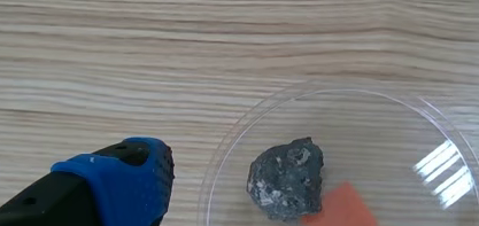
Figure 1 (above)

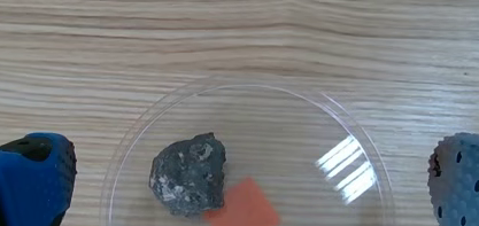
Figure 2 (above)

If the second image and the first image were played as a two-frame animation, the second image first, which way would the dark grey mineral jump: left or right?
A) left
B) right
B) right
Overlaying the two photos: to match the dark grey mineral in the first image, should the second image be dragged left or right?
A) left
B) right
B) right
